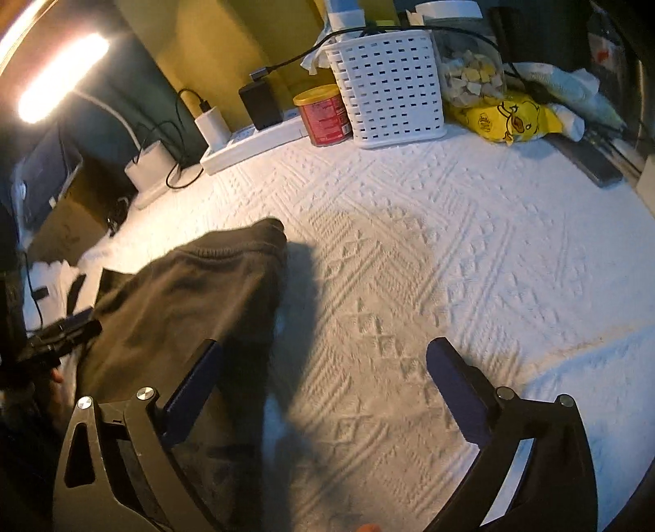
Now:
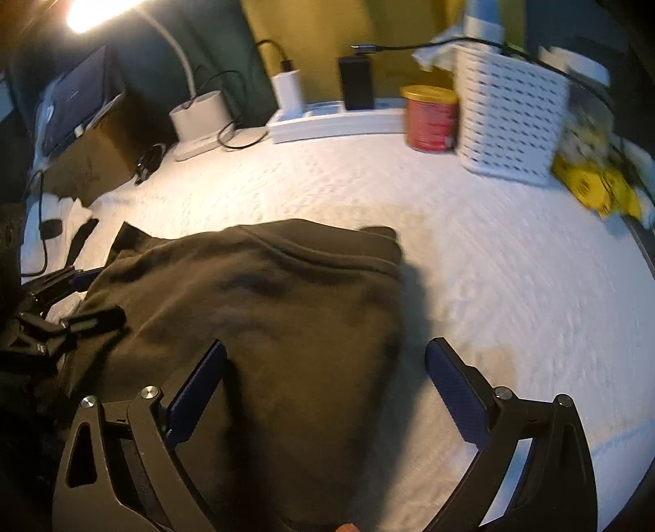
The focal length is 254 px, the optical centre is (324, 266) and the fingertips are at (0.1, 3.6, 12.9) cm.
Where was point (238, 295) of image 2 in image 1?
[178, 295]
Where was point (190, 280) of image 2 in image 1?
[150, 295]
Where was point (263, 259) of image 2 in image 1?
[189, 265]
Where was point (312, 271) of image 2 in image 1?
[218, 264]
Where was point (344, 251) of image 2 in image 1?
[233, 243]
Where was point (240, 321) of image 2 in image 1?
[182, 313]
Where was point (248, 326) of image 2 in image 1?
[187, 314]
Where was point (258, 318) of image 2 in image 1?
[192, 308]
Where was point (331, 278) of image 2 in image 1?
[229, 265]
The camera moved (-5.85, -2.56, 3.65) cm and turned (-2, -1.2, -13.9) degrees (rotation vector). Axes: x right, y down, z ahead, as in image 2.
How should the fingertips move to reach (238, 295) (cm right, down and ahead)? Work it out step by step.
Match in image 1: (178, 295)
Lens distortion: too large to triangulate
Estimated depth ≈ 12.7 cm
Right of the camera ≈ -4.5 cm
Down from the camera ≈ 1.5 cm
Offset = (right, down, depth) - fingertips = (-4.5, 1.5, 12.7) - (0.1, 3.6, 12.9) = (-4.6, -2.1, -0.2) cm
Is that point where the fingertips would close? no
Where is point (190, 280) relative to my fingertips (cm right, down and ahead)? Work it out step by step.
Match in image 1: (150, 295)
Lens distortion: too large to triangulate
Estimated depth ≈ 13.7 cm
Right of the camera ≈ -8.1 cm
Down from the camera ≈ 0.8 cm
Offset = (right, down, depth) - fingertips = (-8.1, 0.8, 13.7) - (0.1, 3.6, 12.9) = (-8.2, -2.8, 0.8) cm
Is that point where the fingertips would close? no
